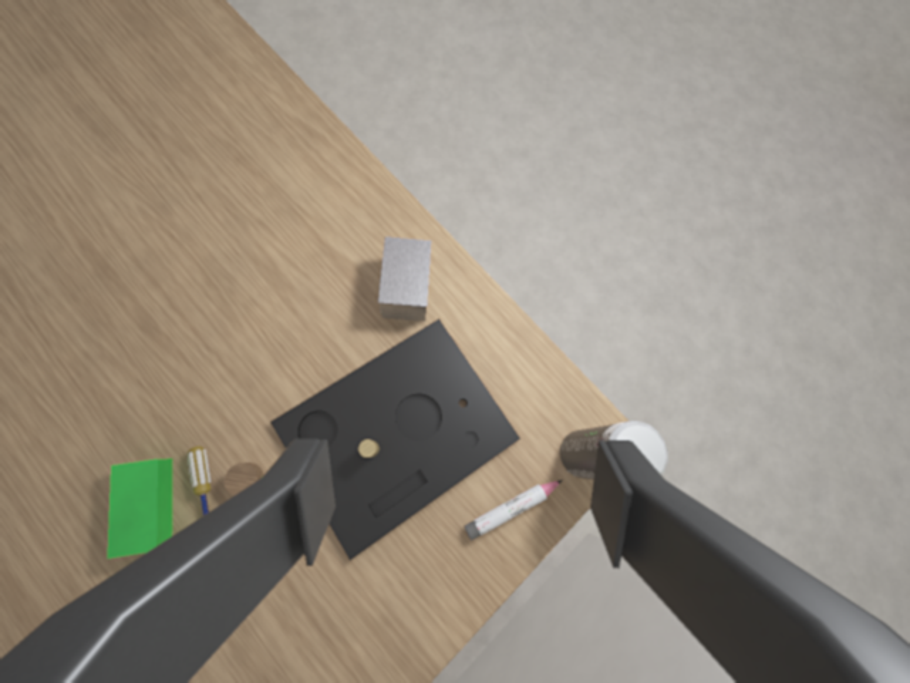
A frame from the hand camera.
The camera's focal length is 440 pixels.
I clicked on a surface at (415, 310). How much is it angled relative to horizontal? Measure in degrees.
88
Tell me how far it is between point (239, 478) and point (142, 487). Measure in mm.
86
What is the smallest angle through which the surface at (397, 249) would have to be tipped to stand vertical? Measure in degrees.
90
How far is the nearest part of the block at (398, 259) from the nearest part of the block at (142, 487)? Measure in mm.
263
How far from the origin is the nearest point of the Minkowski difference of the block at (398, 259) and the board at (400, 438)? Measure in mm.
8
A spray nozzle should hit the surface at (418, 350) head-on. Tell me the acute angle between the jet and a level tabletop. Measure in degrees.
90
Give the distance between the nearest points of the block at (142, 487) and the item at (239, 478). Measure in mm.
58
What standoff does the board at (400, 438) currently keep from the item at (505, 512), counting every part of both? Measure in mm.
38
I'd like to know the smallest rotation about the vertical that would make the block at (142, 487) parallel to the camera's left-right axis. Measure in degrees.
82
